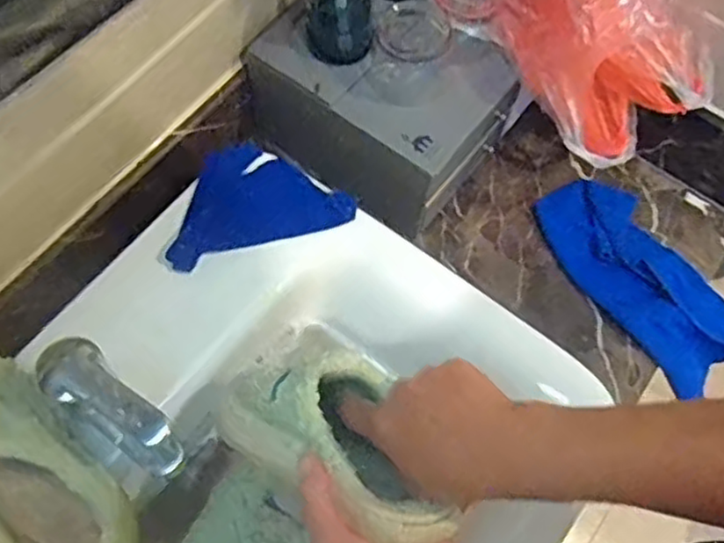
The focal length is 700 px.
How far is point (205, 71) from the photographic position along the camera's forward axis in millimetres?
650

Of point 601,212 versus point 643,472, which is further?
point 601,212

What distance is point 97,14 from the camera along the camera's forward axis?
0.440 metres

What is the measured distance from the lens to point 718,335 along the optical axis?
0.695 meters

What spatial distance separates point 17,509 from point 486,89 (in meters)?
0.535

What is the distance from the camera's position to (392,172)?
701 mm

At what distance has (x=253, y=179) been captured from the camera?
0.641m

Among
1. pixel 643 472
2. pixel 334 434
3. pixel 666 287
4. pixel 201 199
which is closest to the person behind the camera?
pixel 643 472

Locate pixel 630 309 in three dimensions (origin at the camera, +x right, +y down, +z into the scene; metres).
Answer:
(0.267, 0.038, 0.707)

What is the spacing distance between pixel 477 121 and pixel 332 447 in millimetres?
368

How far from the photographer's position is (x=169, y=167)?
0.667 metres

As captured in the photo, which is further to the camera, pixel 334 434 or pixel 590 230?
pixel 590 230

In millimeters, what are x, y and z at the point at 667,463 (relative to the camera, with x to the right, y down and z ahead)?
(151, 95, 353)

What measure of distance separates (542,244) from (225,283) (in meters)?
0.332

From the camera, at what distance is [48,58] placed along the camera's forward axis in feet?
1.393

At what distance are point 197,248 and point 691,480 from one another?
0.425m

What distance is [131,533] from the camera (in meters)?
0.515

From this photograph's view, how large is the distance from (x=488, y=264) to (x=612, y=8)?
10.72 inches

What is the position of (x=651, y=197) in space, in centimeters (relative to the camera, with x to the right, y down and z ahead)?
(31.0, -8.0, 76.3)

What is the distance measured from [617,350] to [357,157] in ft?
1.056

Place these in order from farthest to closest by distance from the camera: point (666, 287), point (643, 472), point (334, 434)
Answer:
point (666, 287) → point (334, 434) → point (643, 472)

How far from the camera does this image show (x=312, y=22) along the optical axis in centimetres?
65.5

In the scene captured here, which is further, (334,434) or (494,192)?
(494,192)
